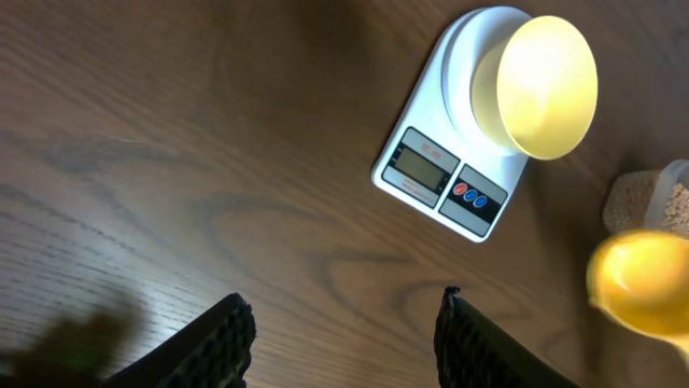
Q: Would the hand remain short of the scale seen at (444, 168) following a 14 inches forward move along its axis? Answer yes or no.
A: No.
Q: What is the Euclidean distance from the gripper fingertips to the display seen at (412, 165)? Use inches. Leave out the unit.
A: 9.7
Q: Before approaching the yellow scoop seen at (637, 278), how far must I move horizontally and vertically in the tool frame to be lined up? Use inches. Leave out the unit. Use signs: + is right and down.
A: 7.1, 2.7
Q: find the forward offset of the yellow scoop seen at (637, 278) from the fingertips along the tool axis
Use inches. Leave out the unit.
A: 3.9
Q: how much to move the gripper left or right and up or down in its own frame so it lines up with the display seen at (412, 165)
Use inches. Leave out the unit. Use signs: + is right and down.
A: 2.4, 1.9
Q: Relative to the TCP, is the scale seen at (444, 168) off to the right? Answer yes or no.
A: Yes.
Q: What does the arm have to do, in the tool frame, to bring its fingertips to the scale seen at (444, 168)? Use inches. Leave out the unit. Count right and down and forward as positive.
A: 3.7, 2.1, 9.6
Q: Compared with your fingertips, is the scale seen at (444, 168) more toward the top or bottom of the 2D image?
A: Top.
